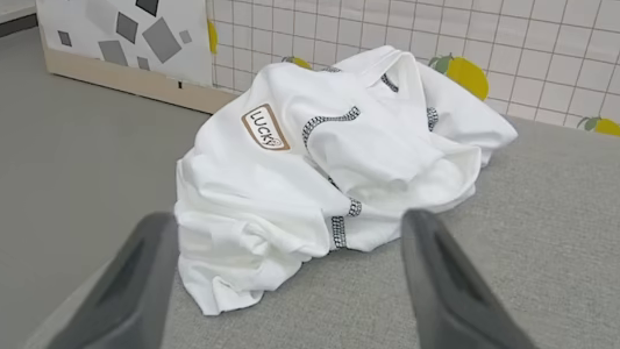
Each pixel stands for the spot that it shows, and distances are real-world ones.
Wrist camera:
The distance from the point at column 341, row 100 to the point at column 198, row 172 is 11 centimeters.
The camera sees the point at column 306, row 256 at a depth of 34 centimeters.
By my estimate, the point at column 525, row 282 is 35 centimeters from the camera.
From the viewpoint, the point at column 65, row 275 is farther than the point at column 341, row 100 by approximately 52 centimeters.
